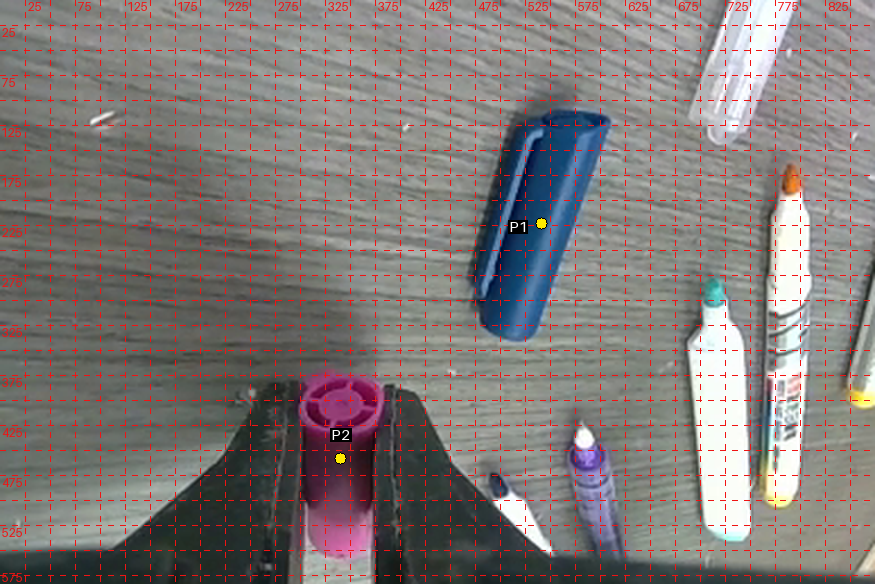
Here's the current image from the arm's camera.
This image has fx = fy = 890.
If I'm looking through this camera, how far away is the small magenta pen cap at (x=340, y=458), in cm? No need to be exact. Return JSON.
{"value_cm": 13}
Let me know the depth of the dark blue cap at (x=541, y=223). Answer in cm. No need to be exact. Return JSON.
{"value_cm": 15}
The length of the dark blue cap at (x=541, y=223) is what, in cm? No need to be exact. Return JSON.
{"value_cm": 4}
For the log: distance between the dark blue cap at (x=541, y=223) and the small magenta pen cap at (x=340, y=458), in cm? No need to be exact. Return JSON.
{"value_cm": 5}
